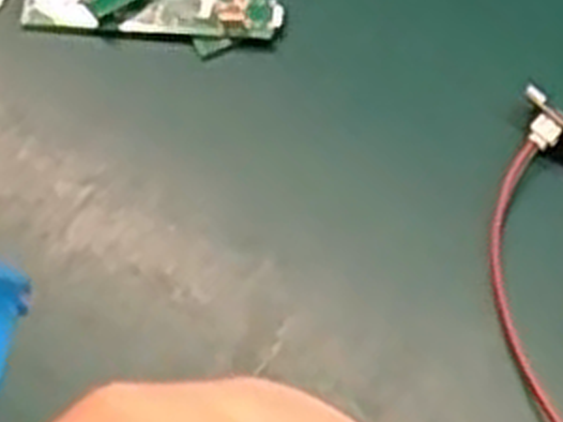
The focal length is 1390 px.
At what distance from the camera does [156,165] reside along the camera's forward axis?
443 millimetres

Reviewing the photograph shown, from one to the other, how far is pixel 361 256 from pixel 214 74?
8.2 centimetres

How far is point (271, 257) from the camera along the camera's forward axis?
1.387ft

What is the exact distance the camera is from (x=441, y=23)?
0.46 meters

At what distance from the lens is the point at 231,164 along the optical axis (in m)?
0.44

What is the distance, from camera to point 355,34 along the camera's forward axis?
1.494ft

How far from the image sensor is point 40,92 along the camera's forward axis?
456mm

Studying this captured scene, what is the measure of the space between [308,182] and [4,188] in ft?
0.31

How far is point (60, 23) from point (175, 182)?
7.0 centimetres

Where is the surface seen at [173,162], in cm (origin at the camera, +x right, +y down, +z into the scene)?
(-3.4, -1.5, 44.2)

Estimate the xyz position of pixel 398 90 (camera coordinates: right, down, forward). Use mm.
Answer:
(37, -38, 444)

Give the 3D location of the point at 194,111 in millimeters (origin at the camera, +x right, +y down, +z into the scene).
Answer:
(-28, -32, 451)

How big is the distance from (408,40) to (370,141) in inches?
1.57

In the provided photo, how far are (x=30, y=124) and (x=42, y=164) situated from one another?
1.5cm

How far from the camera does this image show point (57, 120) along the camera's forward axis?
1.479 feet

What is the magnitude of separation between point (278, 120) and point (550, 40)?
0.304 feet

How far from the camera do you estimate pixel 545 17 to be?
45.2 centimetres

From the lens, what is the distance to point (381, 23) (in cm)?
45.7
